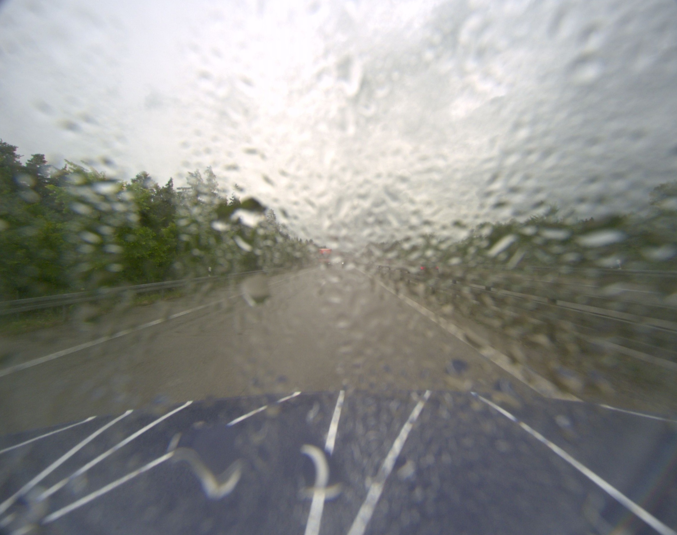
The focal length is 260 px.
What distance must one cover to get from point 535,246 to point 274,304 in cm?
2769

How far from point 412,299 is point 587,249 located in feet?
66.4

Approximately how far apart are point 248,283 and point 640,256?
2632cm

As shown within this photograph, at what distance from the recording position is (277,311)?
855cm

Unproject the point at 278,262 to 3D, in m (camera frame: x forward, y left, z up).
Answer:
(42.05, 9.79, 0.90)

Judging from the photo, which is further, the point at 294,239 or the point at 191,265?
the point at 294,239

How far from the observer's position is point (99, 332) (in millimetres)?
6601

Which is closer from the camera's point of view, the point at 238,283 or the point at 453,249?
the point at 238,283

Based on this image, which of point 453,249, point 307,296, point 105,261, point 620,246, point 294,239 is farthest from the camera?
point 294,239

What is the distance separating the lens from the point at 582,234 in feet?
67.2

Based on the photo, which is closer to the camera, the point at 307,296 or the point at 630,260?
the point at 307,296

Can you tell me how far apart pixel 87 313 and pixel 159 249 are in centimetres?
649

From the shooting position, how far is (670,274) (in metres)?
12.2

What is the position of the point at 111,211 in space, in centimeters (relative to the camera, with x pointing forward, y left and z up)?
(1273, 1116, 277)

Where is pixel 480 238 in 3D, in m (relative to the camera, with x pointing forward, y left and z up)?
(35.83, -20.21, 4.18)

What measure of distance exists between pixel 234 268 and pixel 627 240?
3248 centimetres

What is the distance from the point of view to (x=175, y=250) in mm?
17679

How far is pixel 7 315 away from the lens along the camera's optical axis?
6324 millimetres

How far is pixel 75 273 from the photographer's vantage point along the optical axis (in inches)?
421

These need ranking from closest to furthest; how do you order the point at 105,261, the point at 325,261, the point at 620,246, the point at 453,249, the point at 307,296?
the point at 307,296 < the point at 105,261 < the point at 620,246 < the point at 453,249 < the point at 325,261

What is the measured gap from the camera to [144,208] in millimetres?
14977

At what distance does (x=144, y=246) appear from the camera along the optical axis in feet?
43.3

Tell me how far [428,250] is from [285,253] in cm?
3302
